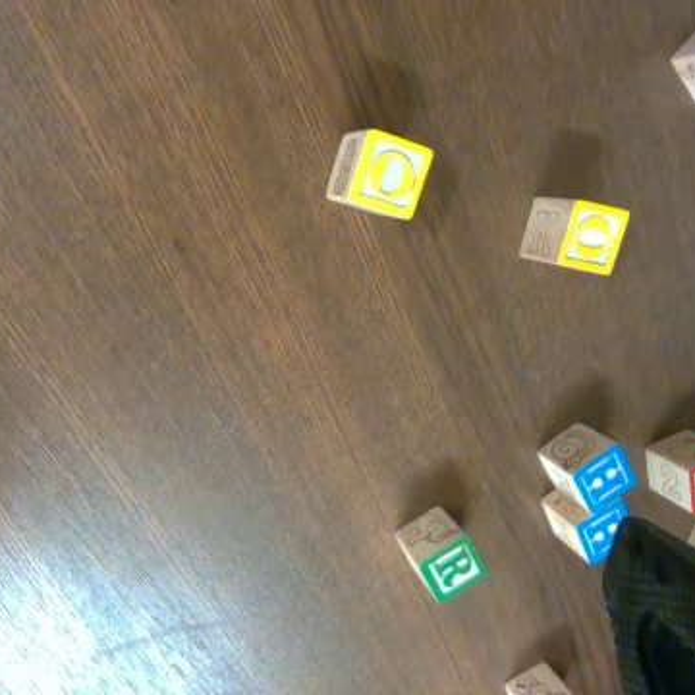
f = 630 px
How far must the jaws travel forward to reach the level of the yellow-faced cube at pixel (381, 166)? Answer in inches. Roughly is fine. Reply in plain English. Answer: That'd be 8 inches.
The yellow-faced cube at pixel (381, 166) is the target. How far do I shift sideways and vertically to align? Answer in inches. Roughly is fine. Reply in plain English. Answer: Move 2 inches to the right and 1 inch up.
